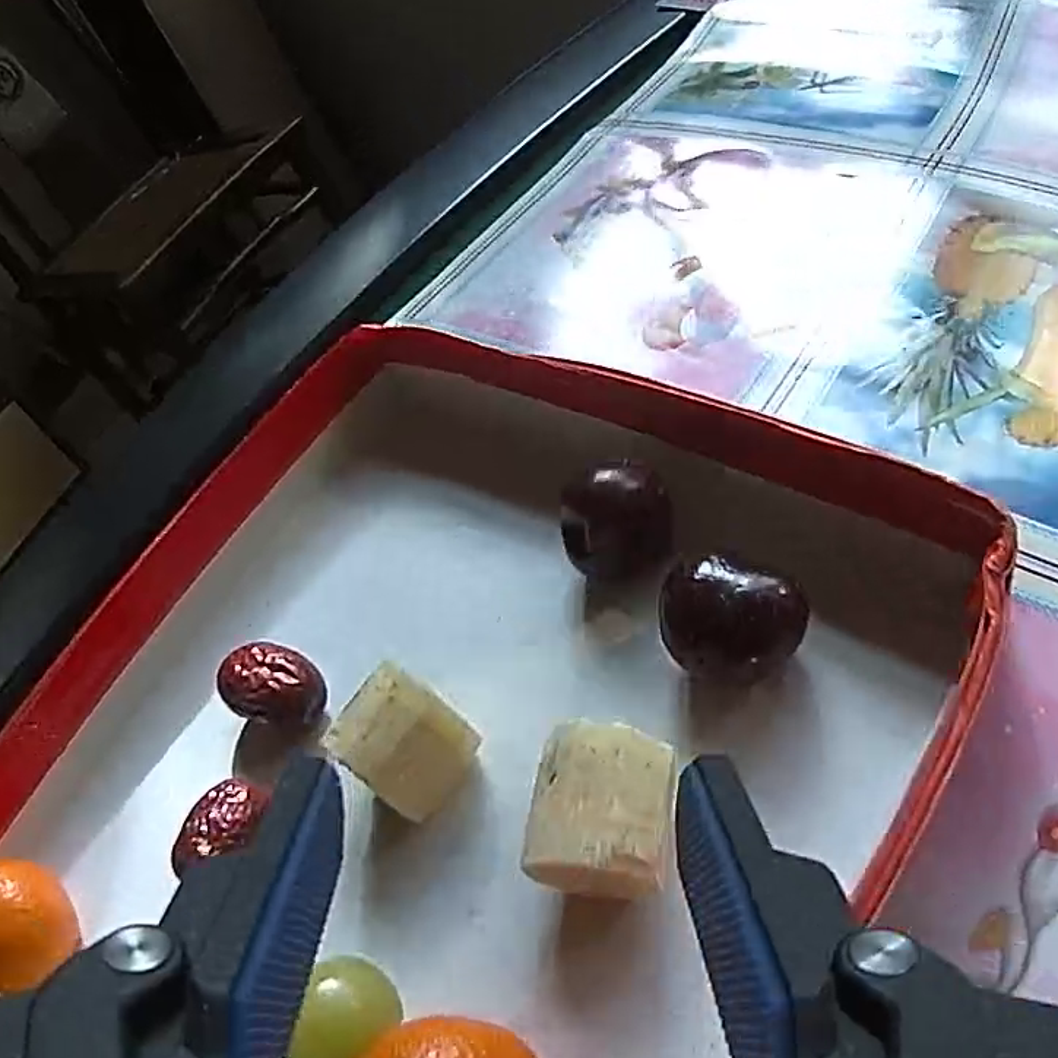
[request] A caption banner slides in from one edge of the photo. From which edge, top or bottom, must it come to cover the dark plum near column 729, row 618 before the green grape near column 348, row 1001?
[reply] top
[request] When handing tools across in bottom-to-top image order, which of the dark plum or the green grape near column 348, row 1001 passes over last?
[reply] the dark plum
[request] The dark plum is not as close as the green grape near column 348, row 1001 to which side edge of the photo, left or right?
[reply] left
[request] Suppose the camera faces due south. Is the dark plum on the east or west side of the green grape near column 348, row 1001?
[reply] west
